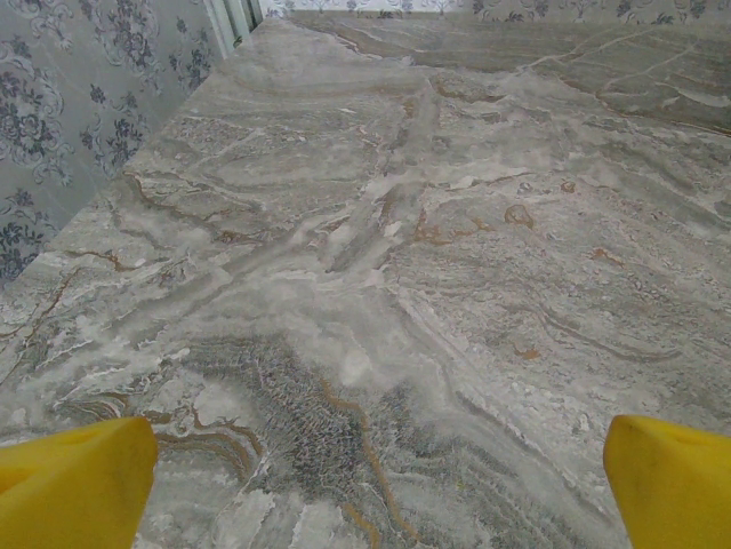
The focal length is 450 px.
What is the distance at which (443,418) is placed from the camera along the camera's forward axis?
15.8 centimetres

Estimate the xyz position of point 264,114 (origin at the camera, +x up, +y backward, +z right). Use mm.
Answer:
(106, -297, -71)

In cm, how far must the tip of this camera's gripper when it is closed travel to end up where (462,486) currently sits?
6.6

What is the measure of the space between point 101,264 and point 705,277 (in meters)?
0.28

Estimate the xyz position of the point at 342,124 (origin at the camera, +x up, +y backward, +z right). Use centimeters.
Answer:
(9.5, -28.2, -1.8)

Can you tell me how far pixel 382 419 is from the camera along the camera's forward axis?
0.522 ft

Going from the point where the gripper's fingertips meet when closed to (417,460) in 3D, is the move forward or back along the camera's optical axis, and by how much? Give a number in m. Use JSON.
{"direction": "forward", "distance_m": 0.056}

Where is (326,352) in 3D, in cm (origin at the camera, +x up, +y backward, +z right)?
(-3.1, -17.9, -1.8)

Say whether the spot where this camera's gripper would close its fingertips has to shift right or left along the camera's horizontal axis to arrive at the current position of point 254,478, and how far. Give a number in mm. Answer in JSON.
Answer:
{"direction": "left", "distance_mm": 41}

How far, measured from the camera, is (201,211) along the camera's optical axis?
24.0 cm

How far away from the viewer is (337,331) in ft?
0.60

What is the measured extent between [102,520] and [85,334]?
14.2 centimetres

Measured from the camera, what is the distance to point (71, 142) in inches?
11.95

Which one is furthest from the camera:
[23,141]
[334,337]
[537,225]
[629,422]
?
[23,141]

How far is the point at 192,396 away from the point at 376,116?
199 millimetres

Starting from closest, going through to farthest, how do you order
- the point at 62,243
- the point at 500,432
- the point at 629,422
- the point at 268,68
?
the point at 629,422 < the point at 500,432 < the point at 62,243 < the point at 268,68

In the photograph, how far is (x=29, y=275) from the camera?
222mm

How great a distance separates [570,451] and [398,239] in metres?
0.11

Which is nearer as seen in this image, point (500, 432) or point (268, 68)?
point (500, 432)

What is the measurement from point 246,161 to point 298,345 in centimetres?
13.5

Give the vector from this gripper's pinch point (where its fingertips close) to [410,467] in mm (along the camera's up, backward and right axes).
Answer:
(-29, -55, 12)

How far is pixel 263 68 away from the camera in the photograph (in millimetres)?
342

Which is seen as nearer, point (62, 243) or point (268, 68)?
point (62, 243)

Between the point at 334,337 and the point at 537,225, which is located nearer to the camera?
the point at 334,337

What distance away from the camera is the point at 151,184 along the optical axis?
0.26 m

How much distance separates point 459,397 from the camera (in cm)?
16.2

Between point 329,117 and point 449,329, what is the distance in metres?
0.17
